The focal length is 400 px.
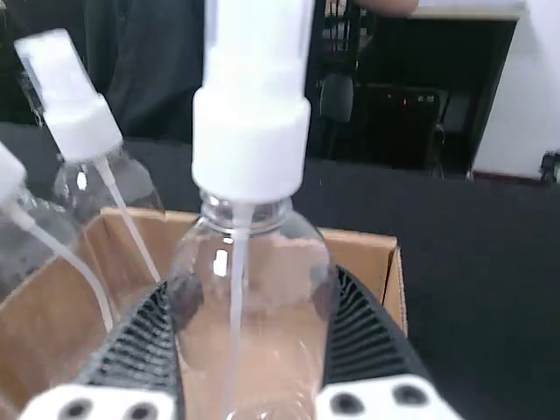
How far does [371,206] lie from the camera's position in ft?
0.912

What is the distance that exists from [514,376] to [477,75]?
161.4 centimetres

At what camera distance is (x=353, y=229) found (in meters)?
0.260

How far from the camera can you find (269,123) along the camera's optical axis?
83mm

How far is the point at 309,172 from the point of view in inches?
12.42

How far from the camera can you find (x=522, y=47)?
1.375 metres

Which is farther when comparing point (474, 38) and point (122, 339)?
point (474, 38)

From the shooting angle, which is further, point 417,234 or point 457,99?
point 457,99

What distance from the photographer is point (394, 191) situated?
29.0 centimetres

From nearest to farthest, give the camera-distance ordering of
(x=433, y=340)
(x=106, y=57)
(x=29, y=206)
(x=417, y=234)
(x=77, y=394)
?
(x=77, y=394)
(x=29, y=206)
(x=433, y=340)
(x=417, y=234)
(x=106, y=57)

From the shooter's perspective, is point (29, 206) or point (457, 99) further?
point (457, 99)

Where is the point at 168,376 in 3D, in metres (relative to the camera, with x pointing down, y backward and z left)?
(0.036, -0.085, 0.022)

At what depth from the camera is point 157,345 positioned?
9.3 cm

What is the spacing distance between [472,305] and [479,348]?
2.6cm

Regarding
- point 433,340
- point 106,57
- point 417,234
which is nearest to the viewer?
point 433,340

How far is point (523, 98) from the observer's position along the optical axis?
141.8cm

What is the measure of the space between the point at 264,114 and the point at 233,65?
0.45 inches

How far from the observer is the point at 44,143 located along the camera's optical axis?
1.218 ft

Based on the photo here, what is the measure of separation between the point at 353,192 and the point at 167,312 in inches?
8.25

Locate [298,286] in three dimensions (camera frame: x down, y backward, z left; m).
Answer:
(0.020, -0.102, -0.006)

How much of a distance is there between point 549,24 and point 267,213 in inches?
63.21

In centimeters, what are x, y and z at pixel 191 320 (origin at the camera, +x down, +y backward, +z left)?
(2.9, -10.4, 2.2)
